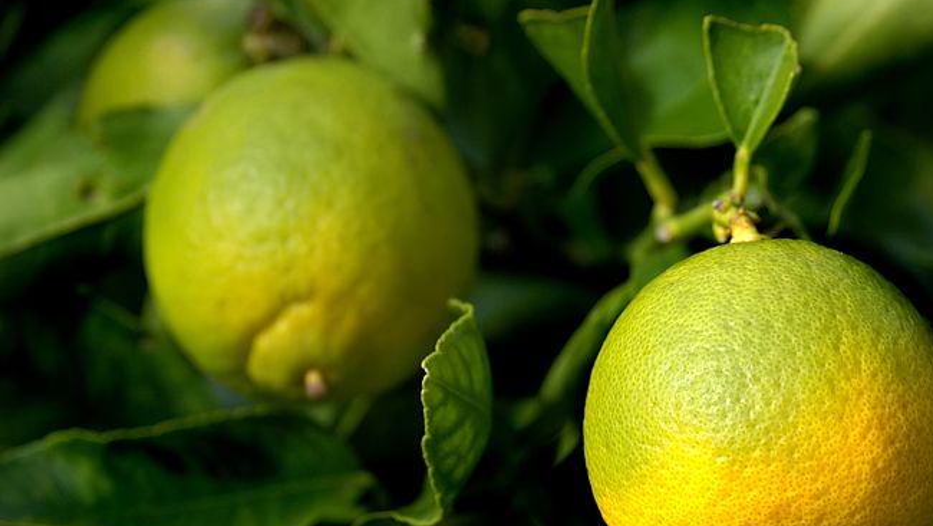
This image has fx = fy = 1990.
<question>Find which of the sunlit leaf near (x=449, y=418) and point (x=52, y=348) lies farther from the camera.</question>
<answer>point (x=52, y=348)</answer>
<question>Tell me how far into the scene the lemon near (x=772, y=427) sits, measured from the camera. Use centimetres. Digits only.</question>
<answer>35</answer>
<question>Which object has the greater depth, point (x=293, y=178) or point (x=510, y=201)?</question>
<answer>point (x=510, y=201)</answer>
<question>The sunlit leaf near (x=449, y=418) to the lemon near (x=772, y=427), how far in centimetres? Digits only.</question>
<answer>7</answer>
